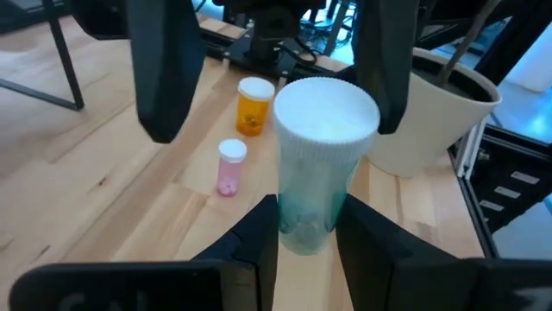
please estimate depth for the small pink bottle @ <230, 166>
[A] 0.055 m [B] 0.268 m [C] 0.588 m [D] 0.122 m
B
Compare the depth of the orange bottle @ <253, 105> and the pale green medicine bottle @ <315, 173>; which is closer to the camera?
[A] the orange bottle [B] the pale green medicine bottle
B
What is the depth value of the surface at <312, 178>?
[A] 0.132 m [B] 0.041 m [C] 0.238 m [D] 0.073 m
D
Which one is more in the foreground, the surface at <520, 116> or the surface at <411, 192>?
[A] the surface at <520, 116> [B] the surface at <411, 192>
B
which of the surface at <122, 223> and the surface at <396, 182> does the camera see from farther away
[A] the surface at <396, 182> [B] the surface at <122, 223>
A
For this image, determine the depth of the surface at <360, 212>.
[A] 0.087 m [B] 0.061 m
A
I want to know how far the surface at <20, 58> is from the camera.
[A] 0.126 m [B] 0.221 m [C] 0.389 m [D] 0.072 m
C
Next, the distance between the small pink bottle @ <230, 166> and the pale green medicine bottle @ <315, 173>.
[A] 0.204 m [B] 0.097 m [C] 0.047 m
A
